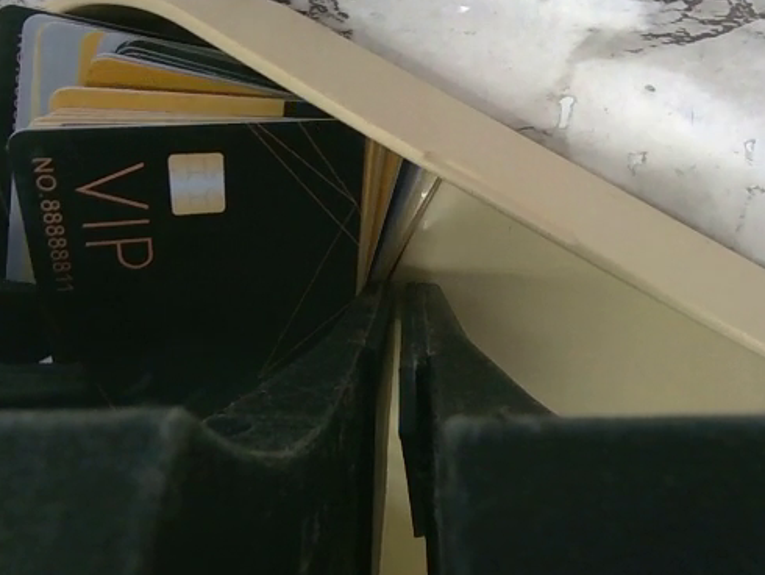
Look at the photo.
Distance, please: fingertips to the tan dish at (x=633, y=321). [millimeters] Reply in plain English.
Straight-line range from the fingertips to the tan dish: 49 mm.

